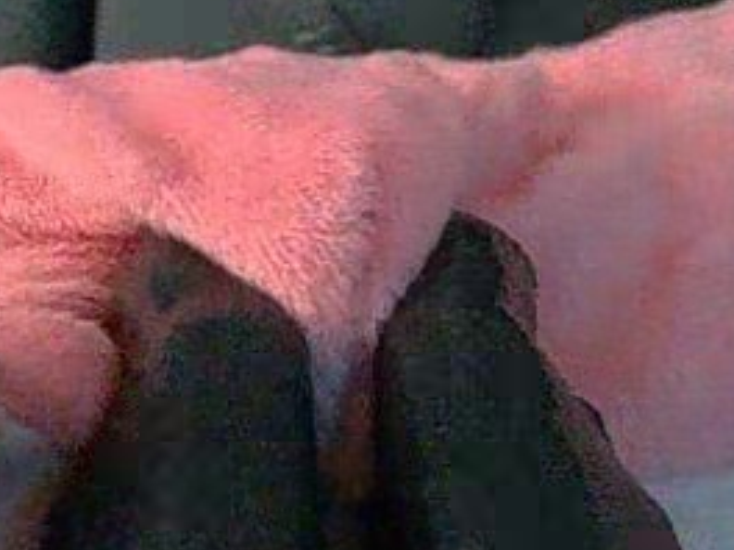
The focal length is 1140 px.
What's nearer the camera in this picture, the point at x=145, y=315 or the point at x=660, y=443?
The point at x=145, y=315.
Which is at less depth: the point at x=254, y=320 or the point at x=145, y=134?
The point at x=254, y=320.
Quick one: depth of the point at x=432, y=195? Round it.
9 cm.
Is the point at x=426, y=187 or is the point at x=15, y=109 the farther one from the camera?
The point at x=15, y=109.
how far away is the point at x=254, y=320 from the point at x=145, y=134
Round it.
4 cm.
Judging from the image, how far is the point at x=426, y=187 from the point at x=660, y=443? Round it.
4 cm.
